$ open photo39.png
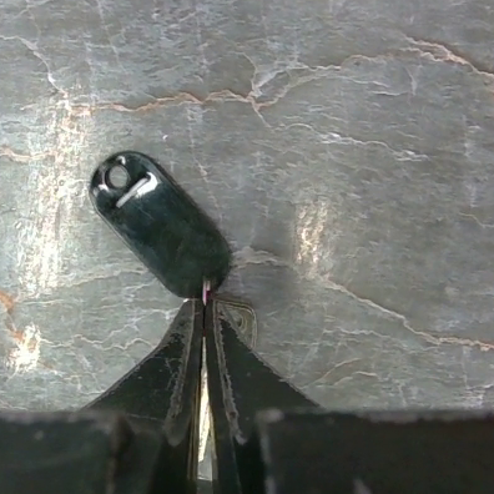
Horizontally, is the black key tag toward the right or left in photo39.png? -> left
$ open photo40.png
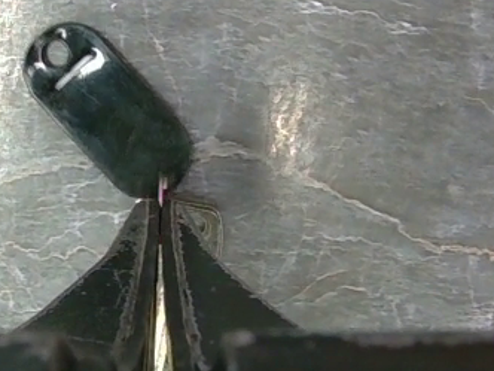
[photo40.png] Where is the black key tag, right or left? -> left
